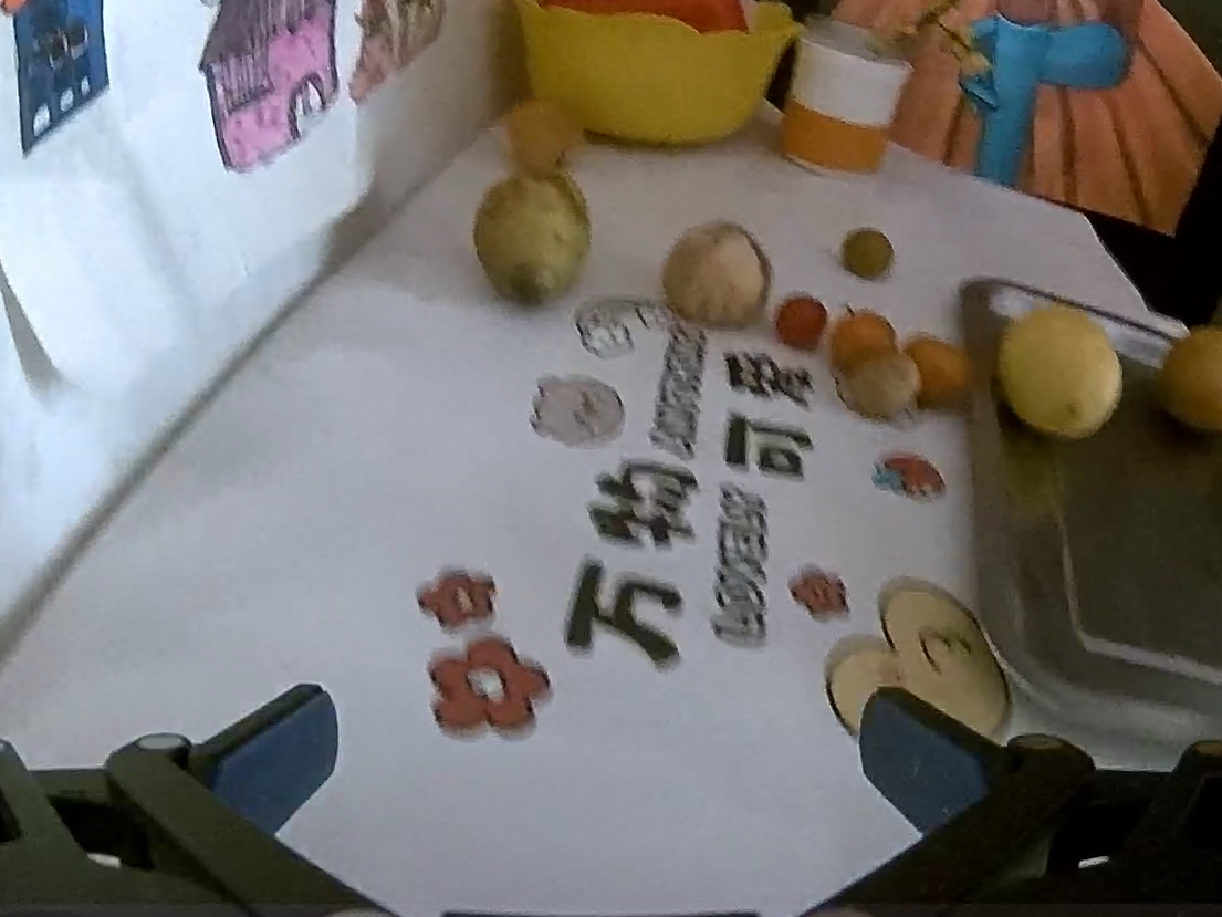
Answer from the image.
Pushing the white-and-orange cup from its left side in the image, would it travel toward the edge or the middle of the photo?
the edge

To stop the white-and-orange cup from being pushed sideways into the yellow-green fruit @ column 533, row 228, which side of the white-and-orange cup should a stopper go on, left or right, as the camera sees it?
left

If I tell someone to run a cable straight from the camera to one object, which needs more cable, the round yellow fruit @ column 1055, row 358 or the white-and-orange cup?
the white-and-orange cup

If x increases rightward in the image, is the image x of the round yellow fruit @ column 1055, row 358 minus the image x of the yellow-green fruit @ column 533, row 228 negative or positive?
positive

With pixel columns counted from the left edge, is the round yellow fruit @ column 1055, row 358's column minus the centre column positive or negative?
positive

